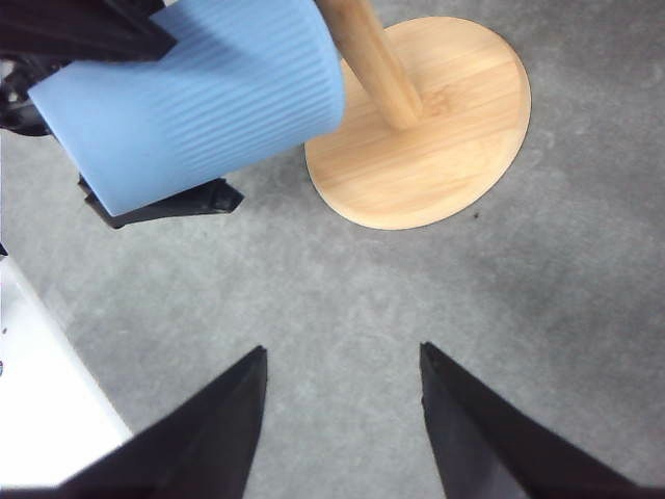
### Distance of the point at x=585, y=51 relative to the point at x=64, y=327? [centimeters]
Approx. 44.2 cm.

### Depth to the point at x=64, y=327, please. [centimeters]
Approx. 40.7 cm.

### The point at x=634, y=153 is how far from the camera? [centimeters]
Approx. 24.8 cm.

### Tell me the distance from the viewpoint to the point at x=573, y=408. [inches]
Approx. 8.9 in.

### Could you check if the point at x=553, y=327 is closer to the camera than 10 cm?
No.

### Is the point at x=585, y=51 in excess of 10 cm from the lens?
Yes.

